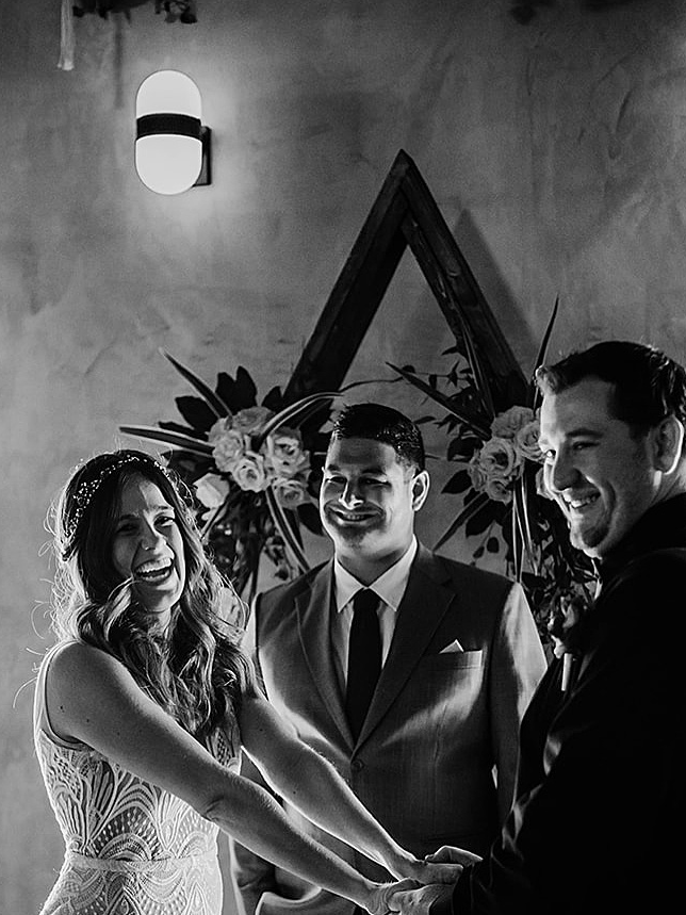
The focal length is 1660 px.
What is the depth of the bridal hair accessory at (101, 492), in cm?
229.0
